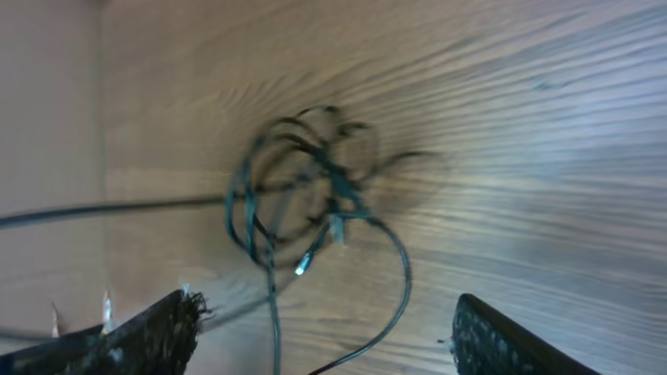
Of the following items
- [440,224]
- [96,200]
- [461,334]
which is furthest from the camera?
[96,200]

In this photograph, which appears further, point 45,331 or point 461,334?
point 45,331

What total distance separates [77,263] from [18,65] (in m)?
0.440

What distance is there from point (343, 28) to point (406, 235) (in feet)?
0.766

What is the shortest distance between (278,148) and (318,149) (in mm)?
66

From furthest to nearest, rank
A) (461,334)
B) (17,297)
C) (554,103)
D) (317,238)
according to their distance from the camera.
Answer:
(17,297) → (317,238) → (554,103) → (461,334)

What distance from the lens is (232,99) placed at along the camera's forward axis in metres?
0.493

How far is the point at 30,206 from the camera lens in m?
0.709

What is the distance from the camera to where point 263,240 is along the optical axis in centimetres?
46.5

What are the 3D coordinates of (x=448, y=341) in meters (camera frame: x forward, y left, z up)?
(0.312, -0.110, -0.144)

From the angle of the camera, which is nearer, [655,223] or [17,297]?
[655,223]

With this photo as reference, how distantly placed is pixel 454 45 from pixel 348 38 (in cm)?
11.9

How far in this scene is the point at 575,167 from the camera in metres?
0.249

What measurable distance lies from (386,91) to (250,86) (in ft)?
0.703

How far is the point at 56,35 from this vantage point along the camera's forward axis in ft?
2.423

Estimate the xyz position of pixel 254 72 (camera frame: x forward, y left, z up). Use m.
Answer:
(0.462, 0.104, 0.155)

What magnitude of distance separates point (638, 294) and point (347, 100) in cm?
29.2

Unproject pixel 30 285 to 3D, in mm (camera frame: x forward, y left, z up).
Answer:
(712, 637, -213)

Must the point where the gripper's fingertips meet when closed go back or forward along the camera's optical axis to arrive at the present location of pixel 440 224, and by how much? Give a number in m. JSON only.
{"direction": "forward", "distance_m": 0.219}

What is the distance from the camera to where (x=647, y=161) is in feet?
0.737

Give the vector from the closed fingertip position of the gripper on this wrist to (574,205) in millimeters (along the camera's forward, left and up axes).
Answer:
(155, -182, 20)

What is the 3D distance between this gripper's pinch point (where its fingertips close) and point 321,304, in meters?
0.329

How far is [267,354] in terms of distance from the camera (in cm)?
47.1

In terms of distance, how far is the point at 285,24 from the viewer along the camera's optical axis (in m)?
0.424

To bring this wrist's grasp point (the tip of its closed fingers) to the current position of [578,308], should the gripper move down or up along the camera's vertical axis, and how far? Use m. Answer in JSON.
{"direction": "down", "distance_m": 0.057}

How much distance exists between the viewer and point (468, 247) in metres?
0.298
